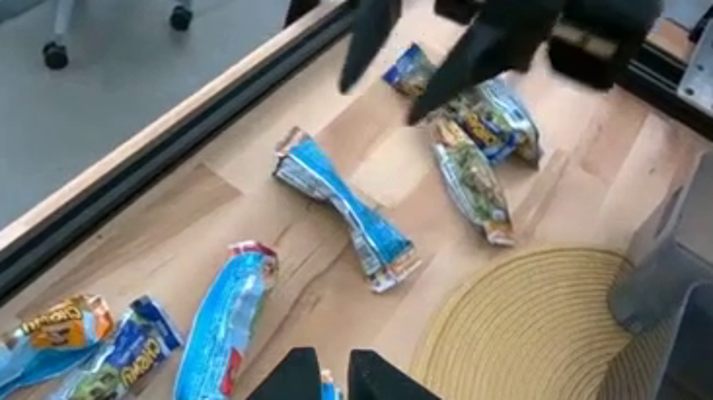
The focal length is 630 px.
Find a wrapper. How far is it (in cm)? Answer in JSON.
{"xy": [302, 170], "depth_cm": 45.0}
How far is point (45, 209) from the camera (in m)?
0.402
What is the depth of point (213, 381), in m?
0.345
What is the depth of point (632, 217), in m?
0.532
